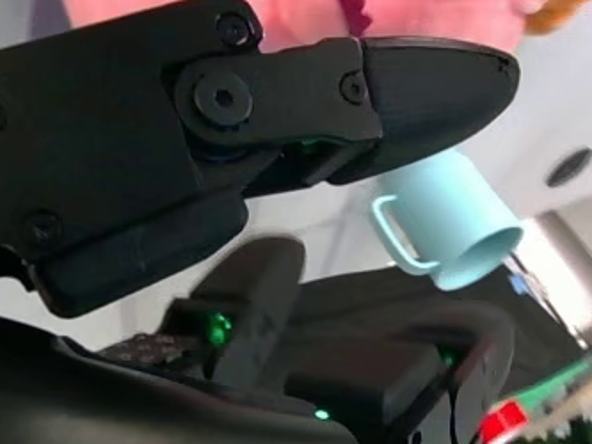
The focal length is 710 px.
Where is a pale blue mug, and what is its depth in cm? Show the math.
Position in the image: (461, 231)
Edges: (393, 258), (487, 183)
Size in pixels = sqrt((487 - 393)^2 + (258 - 183)^2) = 120 px
Physical size: about 8.6 cm
Depth = focal length * physical size / size in pixels = 710 * 8.6 / 120 = 50.9 cm
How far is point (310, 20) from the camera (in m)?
0.224
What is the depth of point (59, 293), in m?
0.075
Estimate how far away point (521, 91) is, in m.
0.549
